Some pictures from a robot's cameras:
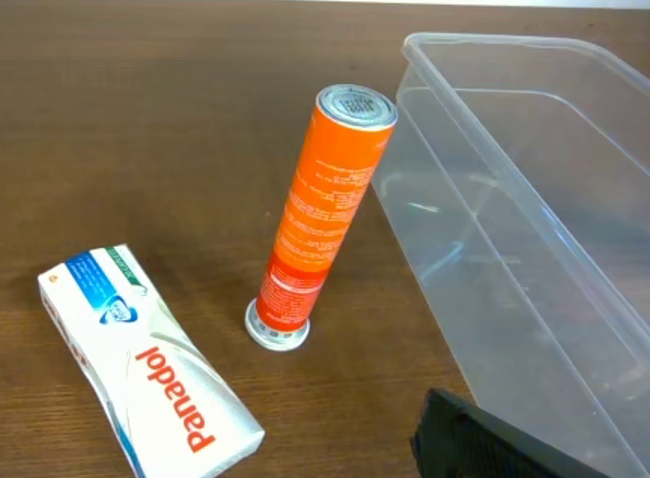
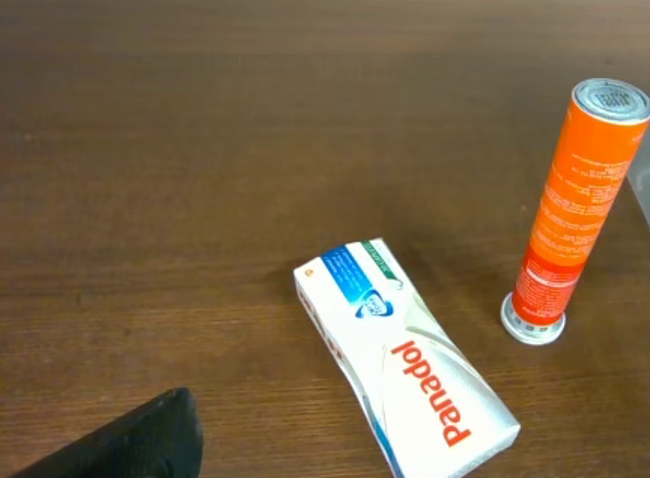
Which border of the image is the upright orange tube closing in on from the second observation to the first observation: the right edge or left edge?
left edge
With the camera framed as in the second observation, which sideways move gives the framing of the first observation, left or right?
right
